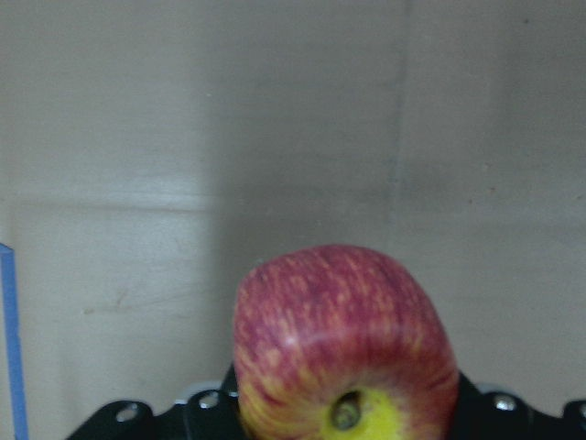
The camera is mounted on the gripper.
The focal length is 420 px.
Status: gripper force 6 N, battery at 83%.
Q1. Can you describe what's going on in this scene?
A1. A red and yellow apple sits at the bottom of the view, between the black parts of a gripper. Behind it is a plain greyish-beige surface with faint lines and small specks, and a blue strip runs along the lower left edge.

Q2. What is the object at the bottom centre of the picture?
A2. It's an apple with streaky red and yellow skin.

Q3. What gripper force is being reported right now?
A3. The reported gripper force is 6 N.

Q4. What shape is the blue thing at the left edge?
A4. A long, narrow strip.

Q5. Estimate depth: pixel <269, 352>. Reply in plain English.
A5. The distance from the camera to pixel <269, 352> comes out to 10.6 cm.

